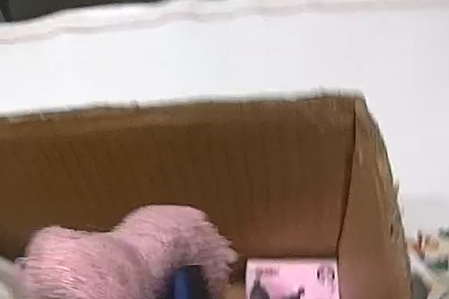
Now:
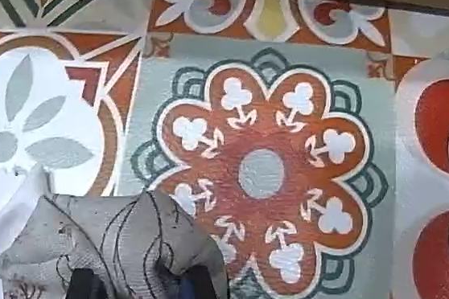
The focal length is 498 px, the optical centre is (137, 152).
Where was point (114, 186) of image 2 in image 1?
out of view
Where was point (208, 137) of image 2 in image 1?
out of view
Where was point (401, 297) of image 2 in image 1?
out of view
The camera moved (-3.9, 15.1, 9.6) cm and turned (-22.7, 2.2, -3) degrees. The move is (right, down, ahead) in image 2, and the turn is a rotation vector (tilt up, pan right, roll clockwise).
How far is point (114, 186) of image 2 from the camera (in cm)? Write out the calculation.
Same point in image 1: out of view, so can't triangulate
Estimated depth ≈ 16.3 cm
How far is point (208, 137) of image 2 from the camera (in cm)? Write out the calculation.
Same point in image 1: out of view, so can't triangulate
Estimated depth ≈ 16.3 cm
